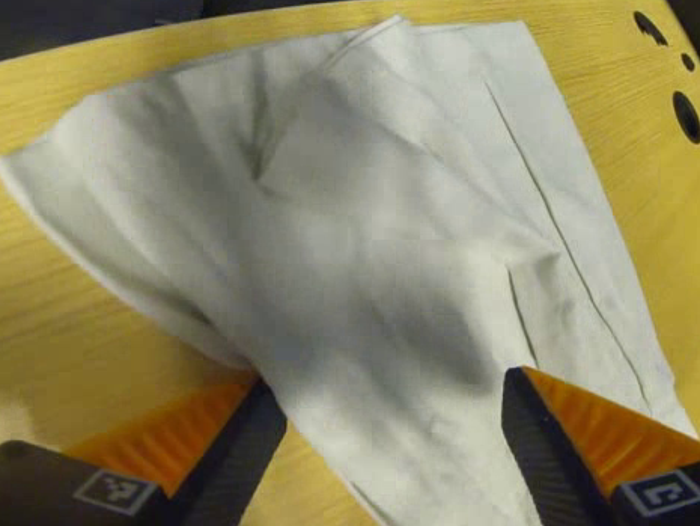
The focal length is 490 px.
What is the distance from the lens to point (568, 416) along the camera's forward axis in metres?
0.111

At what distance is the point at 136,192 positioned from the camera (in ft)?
0.429

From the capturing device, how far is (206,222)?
0.142m

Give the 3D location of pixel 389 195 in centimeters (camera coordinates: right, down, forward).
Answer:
(1.4, -2.7, 17.0)

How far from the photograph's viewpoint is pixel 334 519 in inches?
6.18

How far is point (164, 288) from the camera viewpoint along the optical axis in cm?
13.7

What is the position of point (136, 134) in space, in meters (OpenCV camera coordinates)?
(-0.065, -0.040, 0.130)

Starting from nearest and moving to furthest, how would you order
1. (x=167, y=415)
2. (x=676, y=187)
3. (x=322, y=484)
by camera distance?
(x=167, y=415), (x=322, y=484), (x=676, y=187)

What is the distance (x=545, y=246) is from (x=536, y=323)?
0.039 m

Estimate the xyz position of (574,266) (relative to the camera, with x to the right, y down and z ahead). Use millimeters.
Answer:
(108, 6, 217)

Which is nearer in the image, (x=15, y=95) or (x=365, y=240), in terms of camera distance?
(x=15, y=95)

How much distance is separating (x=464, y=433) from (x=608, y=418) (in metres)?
0.077

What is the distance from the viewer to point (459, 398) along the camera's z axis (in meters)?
0.175

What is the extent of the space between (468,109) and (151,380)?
177 millimetres

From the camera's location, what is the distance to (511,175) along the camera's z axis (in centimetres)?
20.6

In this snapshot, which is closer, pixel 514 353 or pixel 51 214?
pixel 51 214

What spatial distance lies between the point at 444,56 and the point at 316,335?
14.8 cm

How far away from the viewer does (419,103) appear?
0.182 m

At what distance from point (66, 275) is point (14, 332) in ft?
0.090

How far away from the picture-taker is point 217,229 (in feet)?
0.470

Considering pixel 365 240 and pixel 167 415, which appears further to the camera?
pixel 365 240

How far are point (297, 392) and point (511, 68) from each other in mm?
198

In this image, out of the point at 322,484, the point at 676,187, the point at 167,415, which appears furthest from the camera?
the point at 676,187
